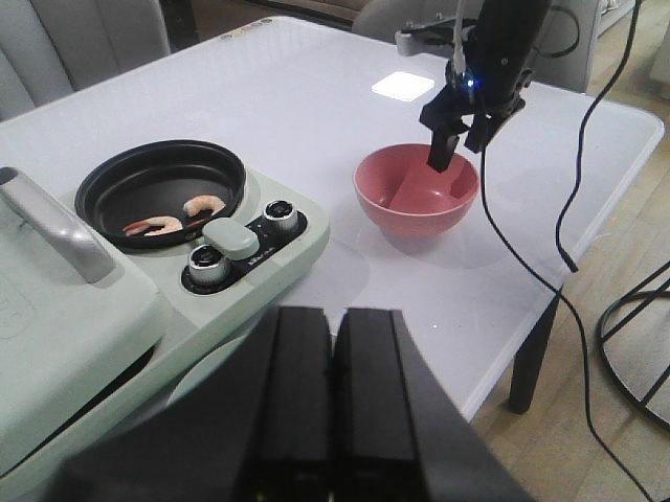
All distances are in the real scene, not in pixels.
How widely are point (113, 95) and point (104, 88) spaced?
0.126ft

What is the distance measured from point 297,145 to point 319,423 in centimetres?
66.7

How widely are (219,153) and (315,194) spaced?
0.425ft

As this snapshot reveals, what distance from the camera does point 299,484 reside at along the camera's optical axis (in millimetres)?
70

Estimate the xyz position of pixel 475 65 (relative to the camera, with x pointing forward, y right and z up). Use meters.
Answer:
(0.454, 0.123, 0.143)

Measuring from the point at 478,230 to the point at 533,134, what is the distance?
9.15 inches

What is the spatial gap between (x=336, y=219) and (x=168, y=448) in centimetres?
53.2

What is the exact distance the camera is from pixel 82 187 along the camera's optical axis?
1.721ft

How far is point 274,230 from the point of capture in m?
0.48

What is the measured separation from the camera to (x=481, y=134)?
0.51 meters

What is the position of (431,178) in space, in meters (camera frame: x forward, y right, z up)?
(0.607, 0.113, 0.058)

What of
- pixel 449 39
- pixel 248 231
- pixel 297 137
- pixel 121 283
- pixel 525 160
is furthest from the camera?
pixel 297 137

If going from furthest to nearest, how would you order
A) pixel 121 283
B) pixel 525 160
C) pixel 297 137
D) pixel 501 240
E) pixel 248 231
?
pixel 297 137 > pixel 525 160 > pixel 501 240 > pixel 248 231 > pixel 121 283

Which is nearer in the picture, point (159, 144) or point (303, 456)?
point (303, 456)

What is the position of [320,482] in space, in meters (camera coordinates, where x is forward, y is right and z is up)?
(0.070, -0.002, -0.035)

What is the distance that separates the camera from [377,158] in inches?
23.02

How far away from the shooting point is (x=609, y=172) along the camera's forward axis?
647mm

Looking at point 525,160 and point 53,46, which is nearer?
point 525,160

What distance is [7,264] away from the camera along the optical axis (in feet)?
1.28

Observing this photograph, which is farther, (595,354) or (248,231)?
(595,354)

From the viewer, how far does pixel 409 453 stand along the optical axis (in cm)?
7.0

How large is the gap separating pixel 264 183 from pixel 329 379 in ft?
1.56

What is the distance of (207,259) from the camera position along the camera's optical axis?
1.428ft
